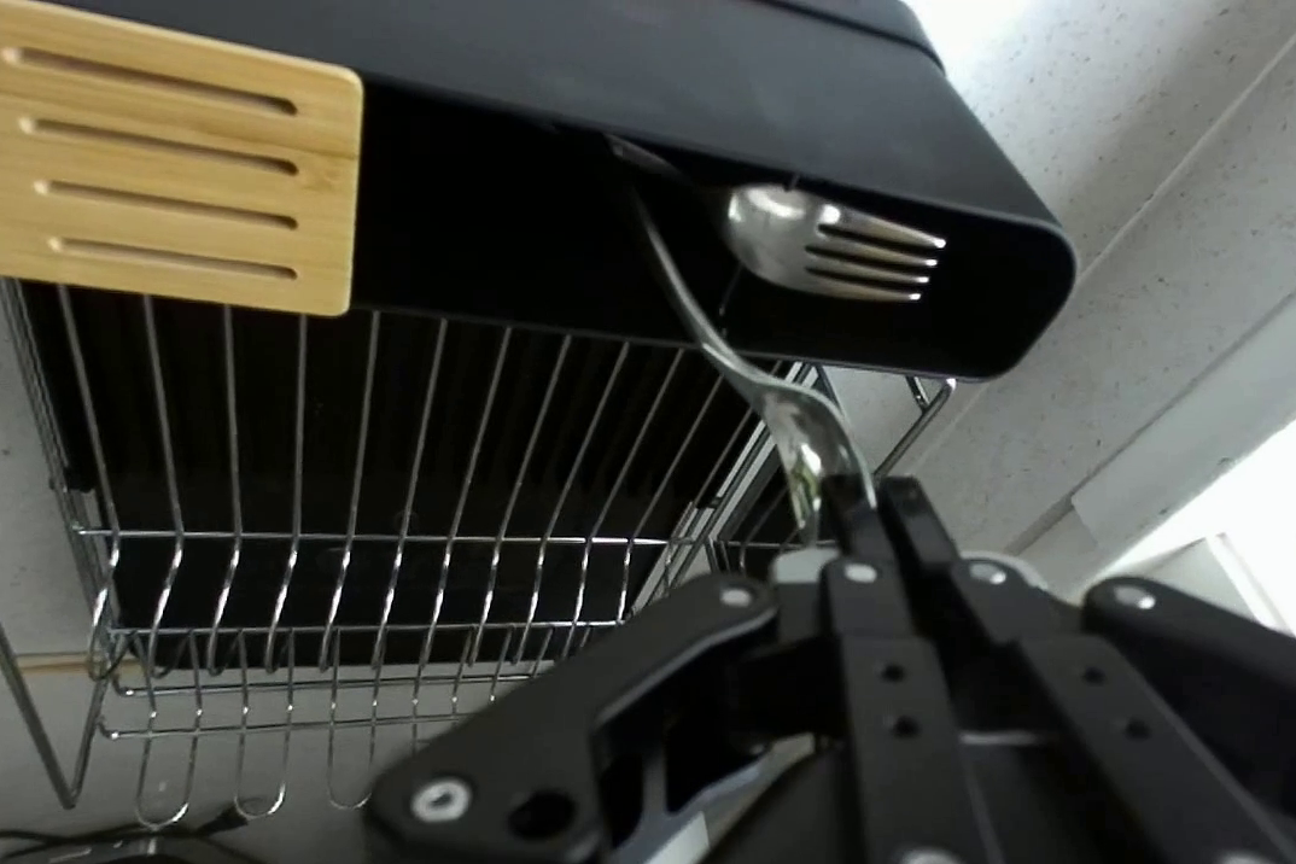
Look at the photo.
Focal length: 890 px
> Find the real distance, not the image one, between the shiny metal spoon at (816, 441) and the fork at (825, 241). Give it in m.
0.075 meters
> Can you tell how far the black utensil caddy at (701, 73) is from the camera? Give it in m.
0.227 meters
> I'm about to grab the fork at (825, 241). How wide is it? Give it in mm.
24 millimeters
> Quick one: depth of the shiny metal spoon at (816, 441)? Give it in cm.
16.3 centimeters
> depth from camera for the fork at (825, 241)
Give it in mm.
220 millimeters
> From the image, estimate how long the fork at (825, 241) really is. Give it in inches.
2.3 inches
